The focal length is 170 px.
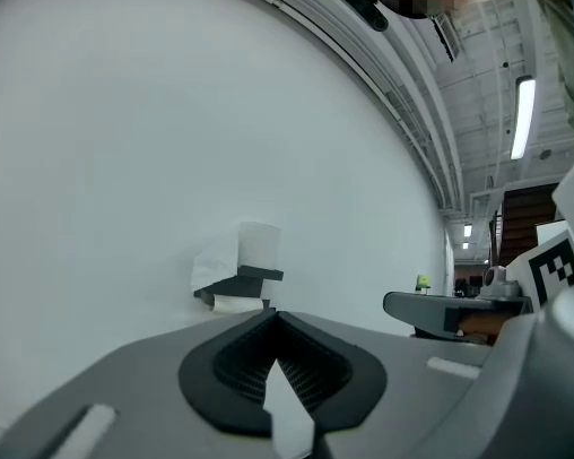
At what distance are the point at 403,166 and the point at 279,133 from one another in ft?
3.72

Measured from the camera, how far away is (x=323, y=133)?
2.162 feet

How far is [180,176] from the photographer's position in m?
0.34

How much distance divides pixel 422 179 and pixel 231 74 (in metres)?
1.80

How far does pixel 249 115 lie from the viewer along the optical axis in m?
0.47

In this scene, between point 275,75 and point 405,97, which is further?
point 405,97

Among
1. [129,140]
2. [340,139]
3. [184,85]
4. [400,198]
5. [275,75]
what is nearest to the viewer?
[129,140]

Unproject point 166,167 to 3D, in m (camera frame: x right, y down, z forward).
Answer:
(-0.272, -0.142, 0.323)

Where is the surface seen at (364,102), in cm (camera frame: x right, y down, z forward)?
(53.5, -86.0, 95.5)

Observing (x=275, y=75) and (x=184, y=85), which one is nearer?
(x=184, y=85)

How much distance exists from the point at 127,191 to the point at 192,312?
0.30 meters

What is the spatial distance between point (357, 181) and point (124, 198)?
833 mm

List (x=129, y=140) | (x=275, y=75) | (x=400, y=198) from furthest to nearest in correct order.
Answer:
(x=400, y=198), (x=275, y=75), (x=129, y=140)

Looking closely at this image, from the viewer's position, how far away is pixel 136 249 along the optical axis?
0.28 m

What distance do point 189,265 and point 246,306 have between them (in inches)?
6.18

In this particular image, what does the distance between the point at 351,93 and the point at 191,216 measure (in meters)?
1.18

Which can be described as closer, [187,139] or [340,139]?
[187,139]

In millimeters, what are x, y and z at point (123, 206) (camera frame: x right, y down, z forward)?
(-336, -49, 265)

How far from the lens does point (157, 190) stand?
0.31m

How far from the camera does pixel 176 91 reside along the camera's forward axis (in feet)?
1.12

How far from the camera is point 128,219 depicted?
10.60 inches

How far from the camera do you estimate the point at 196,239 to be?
350 mm

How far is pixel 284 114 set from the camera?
0.55 m
